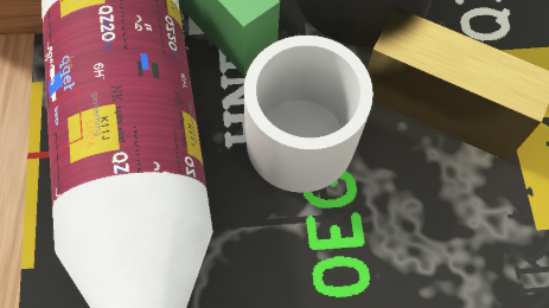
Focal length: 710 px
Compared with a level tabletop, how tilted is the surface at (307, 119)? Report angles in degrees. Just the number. 0
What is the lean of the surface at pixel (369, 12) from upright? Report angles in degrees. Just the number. 0
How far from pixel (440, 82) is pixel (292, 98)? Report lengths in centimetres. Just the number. 6.7
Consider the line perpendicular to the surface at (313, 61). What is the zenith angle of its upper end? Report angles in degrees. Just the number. 90
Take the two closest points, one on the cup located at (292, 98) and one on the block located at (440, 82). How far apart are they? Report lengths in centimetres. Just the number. 1.2
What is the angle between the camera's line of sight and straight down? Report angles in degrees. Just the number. 23
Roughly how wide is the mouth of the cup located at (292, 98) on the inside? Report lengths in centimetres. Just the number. 4.0
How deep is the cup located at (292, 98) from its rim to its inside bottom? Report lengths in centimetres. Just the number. 4.6
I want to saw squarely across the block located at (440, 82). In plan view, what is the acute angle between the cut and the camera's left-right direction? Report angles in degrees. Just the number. 67
